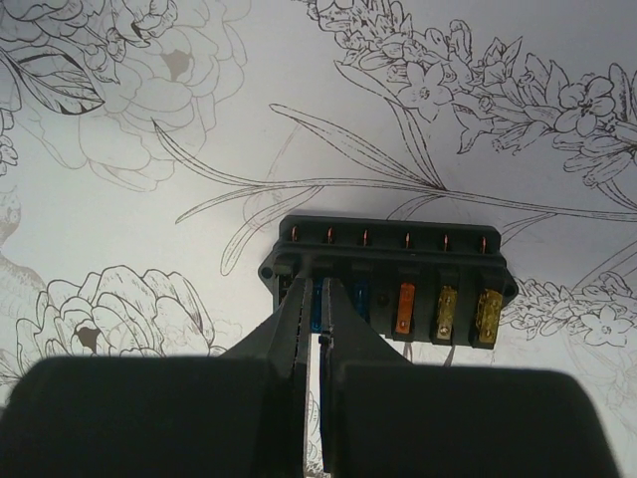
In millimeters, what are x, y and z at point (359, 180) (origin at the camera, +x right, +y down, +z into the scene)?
(17, -26, 171)

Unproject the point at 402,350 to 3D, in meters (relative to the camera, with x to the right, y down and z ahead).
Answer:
(0.039, 0.053, 0.190)

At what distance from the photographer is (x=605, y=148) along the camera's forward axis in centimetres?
15.4

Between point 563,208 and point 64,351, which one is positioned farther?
point 64,351

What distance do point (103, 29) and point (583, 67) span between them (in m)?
0.199

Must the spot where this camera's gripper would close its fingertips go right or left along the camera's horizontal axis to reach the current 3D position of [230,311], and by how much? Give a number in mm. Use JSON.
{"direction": "left", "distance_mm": 41}

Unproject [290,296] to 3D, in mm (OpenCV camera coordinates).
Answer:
(-10, 17, 120)

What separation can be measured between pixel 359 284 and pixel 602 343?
0.384 ft

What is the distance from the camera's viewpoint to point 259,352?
79mm

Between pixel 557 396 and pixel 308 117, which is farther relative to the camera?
pixel 308 117

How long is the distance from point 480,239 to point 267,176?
3.79 inches

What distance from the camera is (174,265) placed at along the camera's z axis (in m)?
0.196

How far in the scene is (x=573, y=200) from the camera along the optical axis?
16.0 centimetres

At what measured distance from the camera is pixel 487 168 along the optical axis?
0.162 m

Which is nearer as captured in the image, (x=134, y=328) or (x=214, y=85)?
(x=214, y=85)

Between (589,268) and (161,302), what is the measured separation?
20.3 cm

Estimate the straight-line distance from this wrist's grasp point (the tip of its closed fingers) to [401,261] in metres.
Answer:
0.039

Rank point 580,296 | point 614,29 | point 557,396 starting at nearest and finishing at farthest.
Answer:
1. point 557,396
2. point 614,29
3. point 580,296

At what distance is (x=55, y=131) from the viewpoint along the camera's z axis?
0.187 m

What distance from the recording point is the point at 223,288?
0.196 meters

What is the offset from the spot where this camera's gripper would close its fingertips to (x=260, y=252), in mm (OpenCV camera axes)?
(-24, -13, 38)

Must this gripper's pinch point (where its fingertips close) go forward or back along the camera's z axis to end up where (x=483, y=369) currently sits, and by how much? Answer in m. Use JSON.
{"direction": "back", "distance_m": 0.115}

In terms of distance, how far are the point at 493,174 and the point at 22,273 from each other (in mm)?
245

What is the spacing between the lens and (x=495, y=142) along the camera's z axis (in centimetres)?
15.9

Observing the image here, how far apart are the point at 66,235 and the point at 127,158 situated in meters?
0.057

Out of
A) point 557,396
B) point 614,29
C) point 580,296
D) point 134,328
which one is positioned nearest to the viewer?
point 557,396

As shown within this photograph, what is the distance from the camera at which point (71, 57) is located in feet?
0.576
